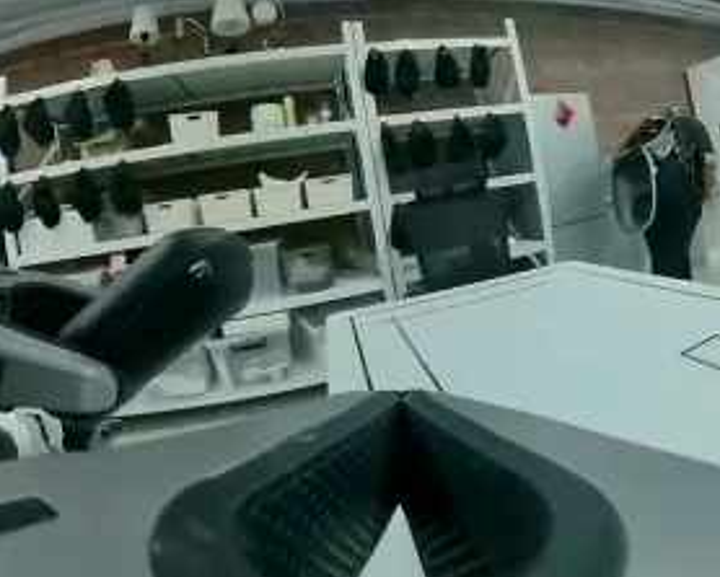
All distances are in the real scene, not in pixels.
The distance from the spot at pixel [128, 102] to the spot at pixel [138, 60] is ninety-two centimetres.
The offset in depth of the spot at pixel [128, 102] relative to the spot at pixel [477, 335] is one hundred nine centimetres.
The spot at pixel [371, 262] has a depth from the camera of two hundred forty-five centimetres.
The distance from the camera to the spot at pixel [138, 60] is two hundred twenty-three centimetres.
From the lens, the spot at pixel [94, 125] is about one hundred seventy-five centimetres away.
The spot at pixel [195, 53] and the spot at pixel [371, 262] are one hundred sixty-eight centimetres apart.
